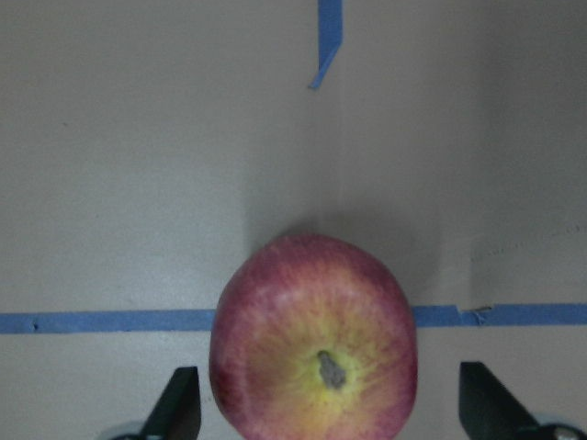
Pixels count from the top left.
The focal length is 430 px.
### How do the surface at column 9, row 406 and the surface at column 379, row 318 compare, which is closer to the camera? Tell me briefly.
Going with the surface at column 379, row 318.

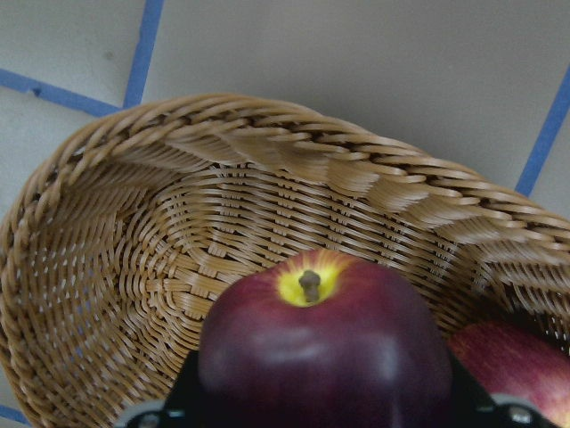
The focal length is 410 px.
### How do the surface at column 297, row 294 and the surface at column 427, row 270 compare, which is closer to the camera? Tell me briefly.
Going with the surface at column 297, row 294.

